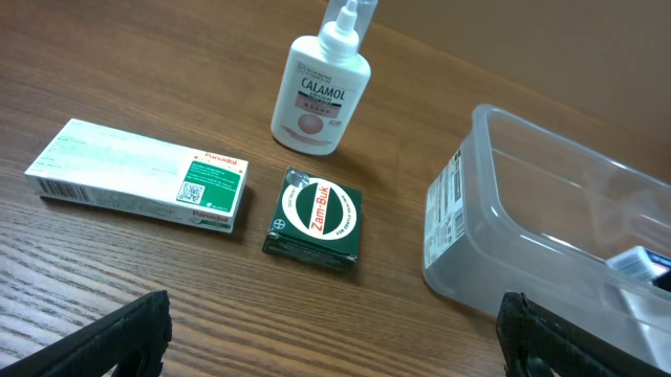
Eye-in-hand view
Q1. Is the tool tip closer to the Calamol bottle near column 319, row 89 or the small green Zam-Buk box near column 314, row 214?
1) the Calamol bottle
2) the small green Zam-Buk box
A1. 2

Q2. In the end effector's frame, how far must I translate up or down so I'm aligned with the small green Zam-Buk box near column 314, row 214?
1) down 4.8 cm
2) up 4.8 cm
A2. 1

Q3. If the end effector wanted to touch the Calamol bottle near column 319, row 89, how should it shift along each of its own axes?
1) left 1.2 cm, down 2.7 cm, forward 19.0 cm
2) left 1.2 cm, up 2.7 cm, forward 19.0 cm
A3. 2

